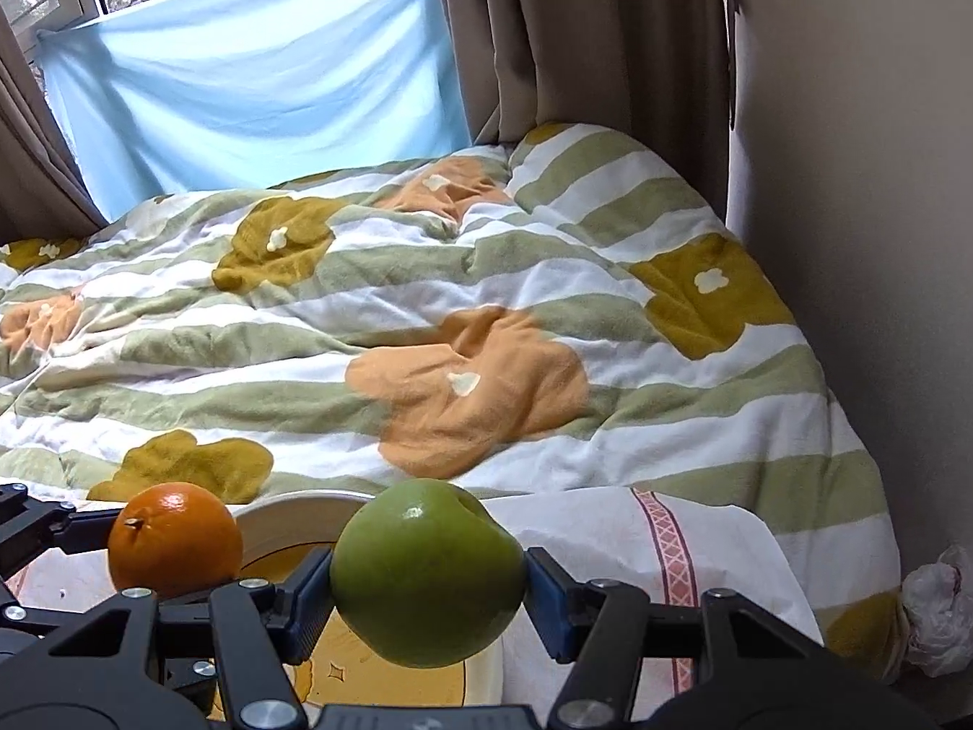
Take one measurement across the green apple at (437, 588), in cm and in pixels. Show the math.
True span ≈ 4.6 cm
Edge pixels: (360, 509), (491, 643)
Span in pixels = √((491 - 360)² + (643 - 509)²) = 187 px
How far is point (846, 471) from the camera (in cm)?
41.6
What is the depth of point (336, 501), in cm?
29.5
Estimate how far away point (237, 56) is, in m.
1.09
